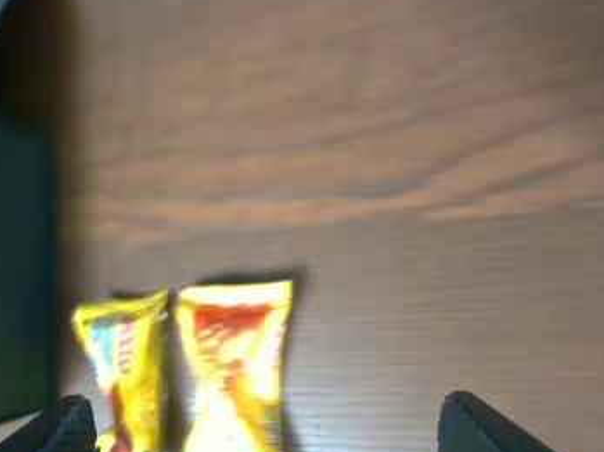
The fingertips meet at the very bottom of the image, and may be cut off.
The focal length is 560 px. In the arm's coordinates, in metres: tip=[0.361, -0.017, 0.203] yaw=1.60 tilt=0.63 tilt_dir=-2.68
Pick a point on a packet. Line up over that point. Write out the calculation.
Packet: at (232, 317)
Going straight down, the gripper lands at: (379, 347)
Gap right in the picture ≈ -0.075 m
Gap up in the picture ≈ 0.016 m
Picture right, in the arm's axes = (cos(yaw), sin(yaw)) = (cos(1.60), sin(1.60)) = (-0.029, 1.000)
Picture up, in the arm's axes = (-sin(yaw), cos(yaw)) = (-1.000, -0.029)
Move = gap right × picture right + gap up × picture up = -0.075 × (-0.029, 1.000) + 0.016 × (-1.000, -0.029) = (-0.014, -0.075) m
Target = tip + move = (0.361, -0.017) + (-0.014, -0.075) = (0.347, -0.092) m
Distance to move = √((-0.014)² + (-0.075)²) = 0.076 m
Lined up to begin with (within 0.02 m)? 0.076 ≥ 0.02, so no
